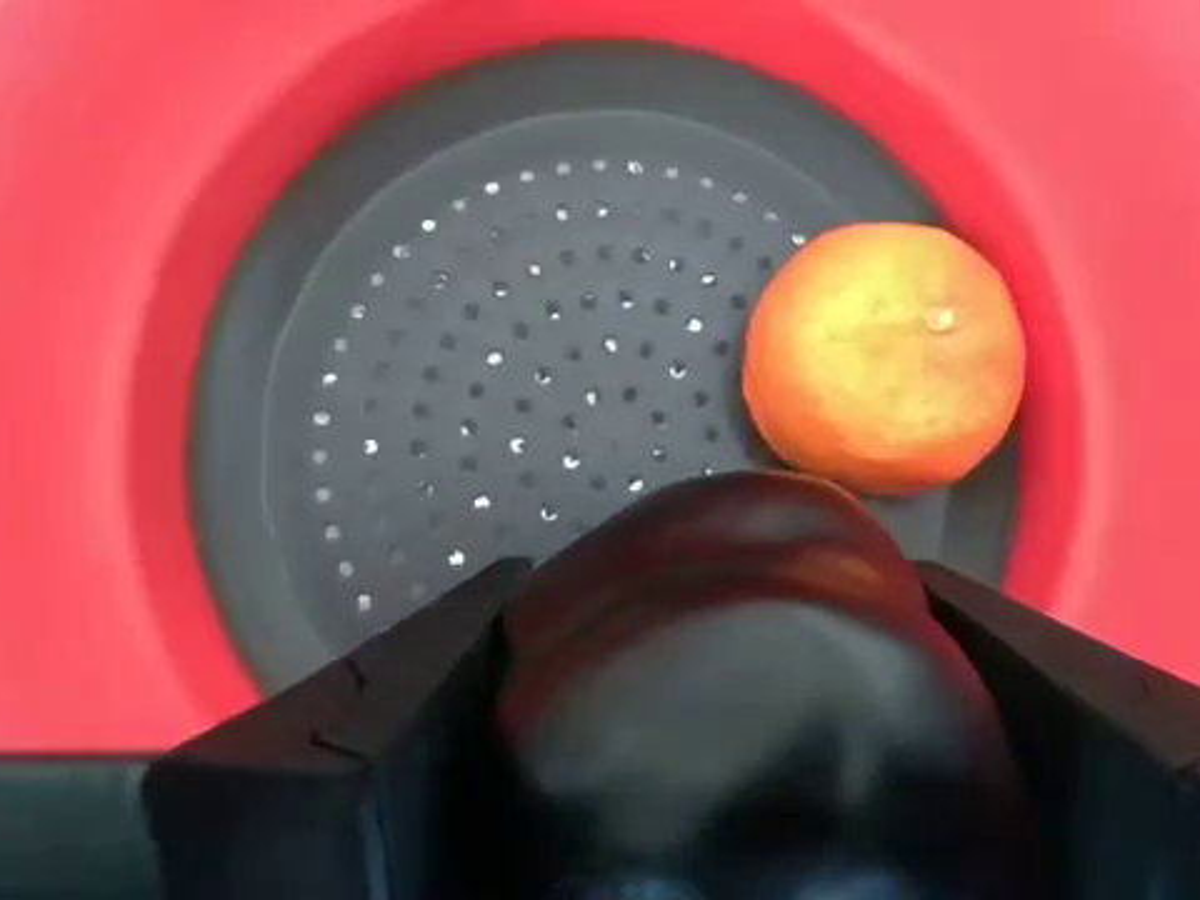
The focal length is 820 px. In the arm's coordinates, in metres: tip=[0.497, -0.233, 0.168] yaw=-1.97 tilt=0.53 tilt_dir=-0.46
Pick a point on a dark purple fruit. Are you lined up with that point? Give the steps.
Dark purple fruit: pixel (713, 623)
Spot straight below the gripper: (722, 593)
Error right in the image ≈ -0.006 m
Error up in the image ≈ -0.003 m
Image right, in the arm's axes = (cos(yaw), sin(yaw)) = (cos(-1.97), sin(-1.97)) = (-0.389, -0.921)
Image up, in the arm's axes = (-sin(yaw), cos(yaw)) = (0.921, -0.389)
Move = error right * image right + error up * image up = -0.006 * (-0.389, -0.921) + (-0.003) * (0.921, -0.389) = (0.000, 0.007) m
Goal = tip + move = (0.497, -0.233) + (0.000, 0.007) = (0.497, -0.226) m
Distance to move = sqrt(0.000^2 + 0.007^2) = 0.007 m
Lined up (within 0.02 m)? 0.007 < 0.02, so yes
